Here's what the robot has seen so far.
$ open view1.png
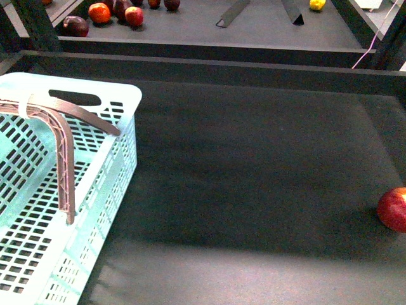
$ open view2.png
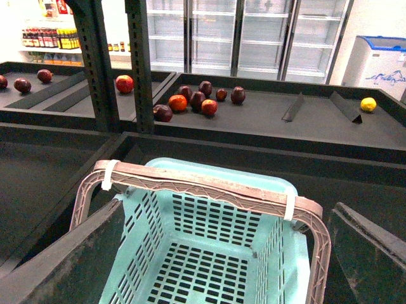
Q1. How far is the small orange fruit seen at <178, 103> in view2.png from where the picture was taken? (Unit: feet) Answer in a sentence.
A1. From the lens, the small orange fruit seen at <178, 103> in view2.png is about 4.0 feet away.

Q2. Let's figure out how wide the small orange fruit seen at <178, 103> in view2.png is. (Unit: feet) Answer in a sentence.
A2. The small orange fruit seen at <178, 103> in view2.png has a width of 0.3 feet.

